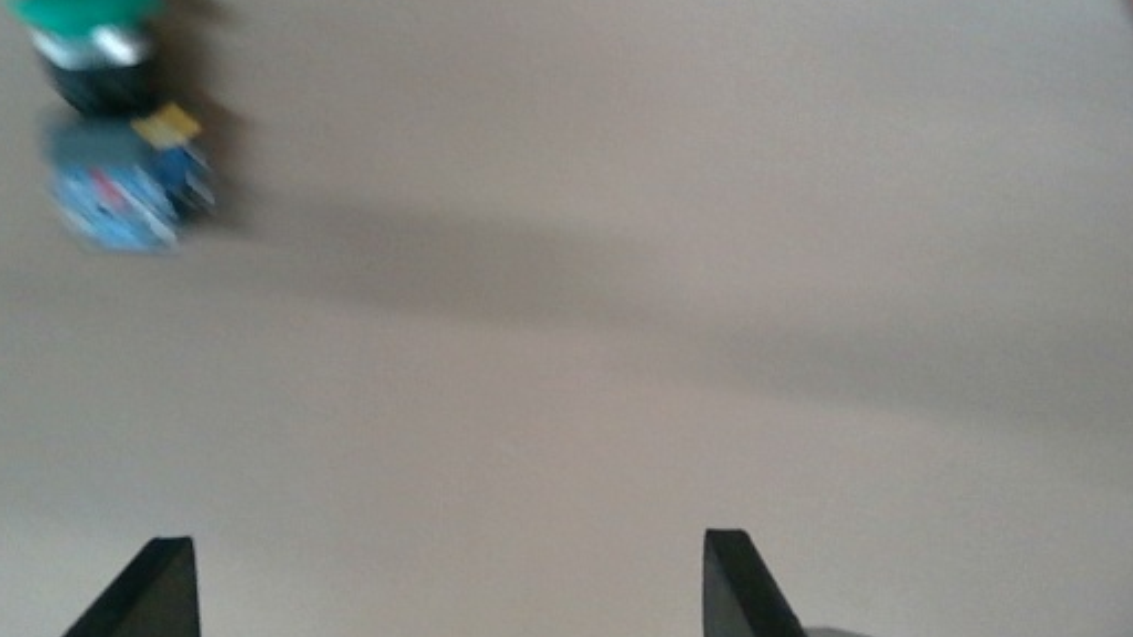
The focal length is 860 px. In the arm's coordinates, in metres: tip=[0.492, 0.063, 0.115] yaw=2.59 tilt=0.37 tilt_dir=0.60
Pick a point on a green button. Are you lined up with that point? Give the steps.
Green button: at (89, 9)
Going straight down, the gripper lands at: (535, 260)
Gap right in the picture ≈ -0.122 m
Gap up in the picture ≈ 0.085 m
Picture right, in the arm's axes = (cos(yaw), sin(yaw)) = (cos(2.59), sin(2.59)) = (-0.852, 0.524)
Picture up, in the arm's axes = (-sin(yaw), cos(yaw)) = (-0.524, -0.852)
Move = gap right × picture right + gap up × picture up = -0.122 × (-0.852, 0.524) + 0.085 × (-0.524, -0.852) = (0.059, -0.136) m
Target = tip + move = (0.492, 0.063) + (0.059, -0.136) = (0.551, -0.073) m
Distance to move = √(0.059² + (-0.136)²) = 0.148 m
Lined up (within 0.02 m)? 0.148 ≥ 0.02, so no
